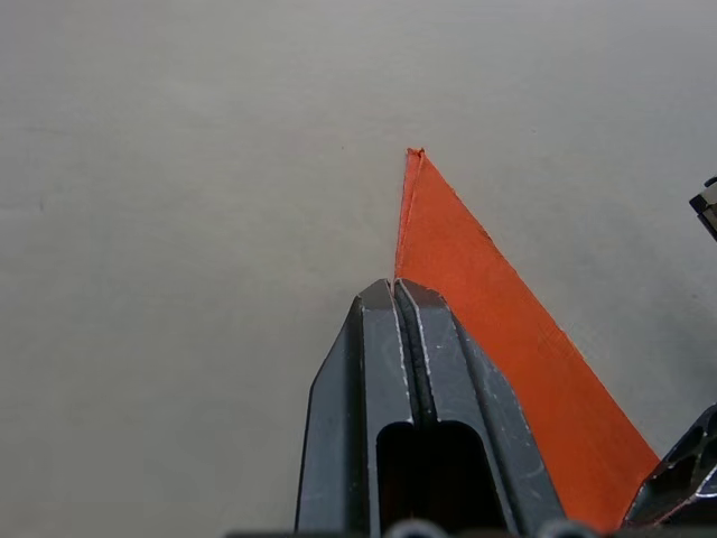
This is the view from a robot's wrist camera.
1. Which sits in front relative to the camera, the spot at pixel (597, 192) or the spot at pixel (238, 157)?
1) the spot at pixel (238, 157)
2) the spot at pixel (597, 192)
1) the spot at pixel (238, 157)
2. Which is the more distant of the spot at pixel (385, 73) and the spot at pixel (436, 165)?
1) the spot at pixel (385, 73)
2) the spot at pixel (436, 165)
1) the spot at pixel (385, 73)
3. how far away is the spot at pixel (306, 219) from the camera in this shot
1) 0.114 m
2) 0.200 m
1) 0.114 m
